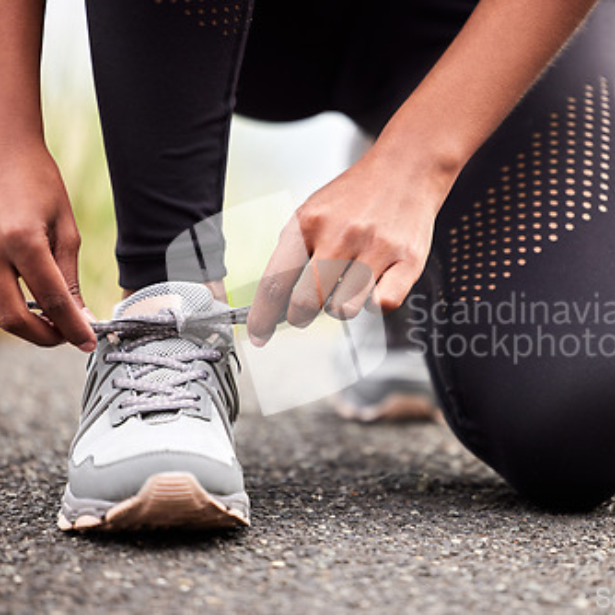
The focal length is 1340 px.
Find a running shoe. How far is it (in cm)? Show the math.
Location: (159, 418)
Edge pixels: (140, 529), (183, 282)
Apparent size = sqrt((183 - 140)^2 + (529 - 282)^2) = 251 px
Actual size: about 13.5 cm
Depth = focal length * actual size / apparent size = 1340 * 13.5 / 251 = 72.1 cm
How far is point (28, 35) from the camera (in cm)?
74.4
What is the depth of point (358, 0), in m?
0.923
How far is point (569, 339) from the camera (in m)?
0.805
